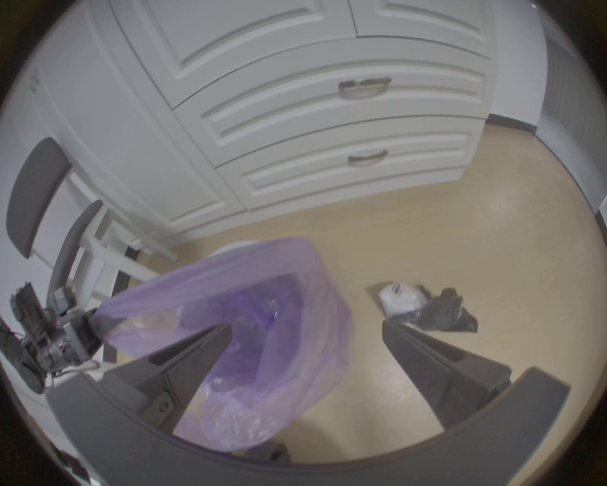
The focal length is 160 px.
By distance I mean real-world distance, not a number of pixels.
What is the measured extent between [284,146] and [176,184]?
34.9 centimetres

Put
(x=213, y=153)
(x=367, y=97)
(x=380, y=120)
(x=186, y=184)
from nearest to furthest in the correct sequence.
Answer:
(x=367, y=97), (x=380, y=120), (x=213, y=153), (x=186, y=184)

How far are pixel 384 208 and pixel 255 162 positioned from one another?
16.16 inches

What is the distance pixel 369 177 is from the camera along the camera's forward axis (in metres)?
0.454

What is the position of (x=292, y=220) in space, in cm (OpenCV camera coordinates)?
(-3.5, -8.1, 56.4)

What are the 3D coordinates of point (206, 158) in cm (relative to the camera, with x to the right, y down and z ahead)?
(-24.9, -22.1, 35.4)

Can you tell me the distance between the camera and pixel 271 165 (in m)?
0.403

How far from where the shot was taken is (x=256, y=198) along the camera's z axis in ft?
1.632

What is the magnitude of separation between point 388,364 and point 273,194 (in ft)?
1.778

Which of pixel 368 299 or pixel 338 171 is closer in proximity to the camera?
pixel 368 299

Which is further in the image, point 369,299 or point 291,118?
point 369,299

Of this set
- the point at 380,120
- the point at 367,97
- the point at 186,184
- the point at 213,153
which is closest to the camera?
the point at 367,97

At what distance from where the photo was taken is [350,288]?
1.312 ft

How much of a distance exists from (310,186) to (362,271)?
284 millimetres

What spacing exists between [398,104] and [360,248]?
0.374 m

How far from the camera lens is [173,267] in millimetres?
637

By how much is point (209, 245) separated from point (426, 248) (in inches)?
30.50

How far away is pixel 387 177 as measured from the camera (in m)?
0.460

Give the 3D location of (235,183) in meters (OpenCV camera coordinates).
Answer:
(-0.197, -0.174, 0.439)

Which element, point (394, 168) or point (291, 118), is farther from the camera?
point (394, 168)

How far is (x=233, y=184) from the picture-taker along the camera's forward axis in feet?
1.450

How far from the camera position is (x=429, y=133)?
0.315 meters

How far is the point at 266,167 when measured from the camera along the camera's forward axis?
1.339 feet
